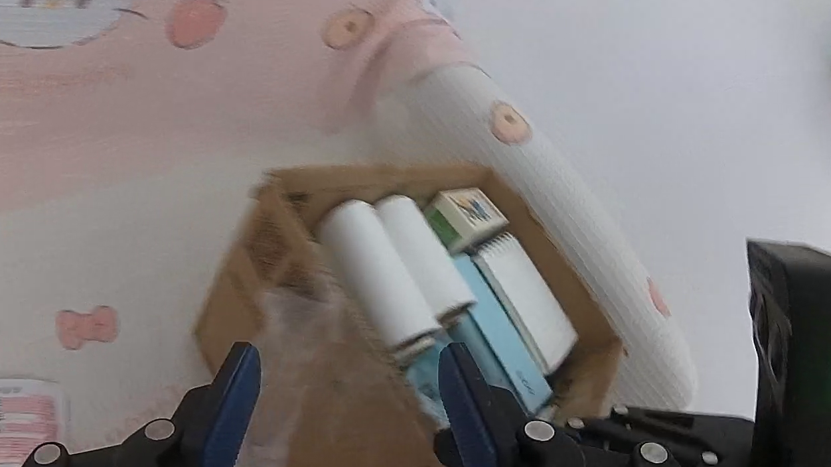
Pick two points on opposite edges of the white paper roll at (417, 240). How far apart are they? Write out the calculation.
Real size ≈ 10.3 cm
Opposite edges: (392, 196), (459, 314)
Apparent size = √((459 - 392)² + (314 - 196)²) = 136 px
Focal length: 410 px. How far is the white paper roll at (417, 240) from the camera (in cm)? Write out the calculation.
Depth = focal length · real size / apparent size = 410 · 10.3 / 136 = 31.1 cm
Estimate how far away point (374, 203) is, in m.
0.31
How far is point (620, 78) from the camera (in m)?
0.44
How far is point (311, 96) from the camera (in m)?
0.53
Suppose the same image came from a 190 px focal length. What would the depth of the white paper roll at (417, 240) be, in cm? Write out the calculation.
Depth = focal length · real size / apparent size = 190 · 10.3 / 136 = 14.4 cm
